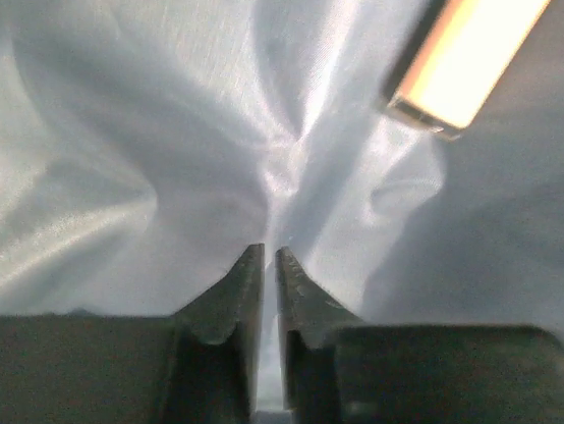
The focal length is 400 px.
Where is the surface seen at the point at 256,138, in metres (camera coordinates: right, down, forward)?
(-0.009, -0.026, 0.138)

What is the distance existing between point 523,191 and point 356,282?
0.086m

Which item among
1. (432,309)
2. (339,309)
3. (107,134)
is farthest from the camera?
(432,309)

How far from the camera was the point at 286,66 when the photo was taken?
0.129 metres

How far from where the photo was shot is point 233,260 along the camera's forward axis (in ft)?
0.545

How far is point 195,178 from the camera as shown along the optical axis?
0.491 ft

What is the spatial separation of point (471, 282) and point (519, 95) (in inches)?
3.31

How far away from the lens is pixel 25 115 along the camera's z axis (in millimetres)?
134

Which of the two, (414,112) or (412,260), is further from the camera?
(412,260)

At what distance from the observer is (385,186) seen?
0.180 meters

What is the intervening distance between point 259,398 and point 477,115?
0.184 m

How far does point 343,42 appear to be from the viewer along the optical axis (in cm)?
12.8

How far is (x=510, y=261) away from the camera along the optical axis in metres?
0.170

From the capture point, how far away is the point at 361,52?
13.1 cm

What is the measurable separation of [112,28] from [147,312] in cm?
11.9

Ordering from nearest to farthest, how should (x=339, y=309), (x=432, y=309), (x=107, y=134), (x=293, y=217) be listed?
1. (x=339, y=309)
2. (x=107, y=134)
3. (x=293, y=217)
4. (x=432, y=309)

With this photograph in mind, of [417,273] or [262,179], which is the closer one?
[262,179]

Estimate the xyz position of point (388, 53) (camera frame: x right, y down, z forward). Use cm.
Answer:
(3.7, -5.5, 13.8)

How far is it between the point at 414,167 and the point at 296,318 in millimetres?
120

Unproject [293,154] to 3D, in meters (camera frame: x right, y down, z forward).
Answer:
(0.004, -0.021, 0.146)

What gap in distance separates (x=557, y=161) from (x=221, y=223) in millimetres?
140

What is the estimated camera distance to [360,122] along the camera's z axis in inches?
5.87
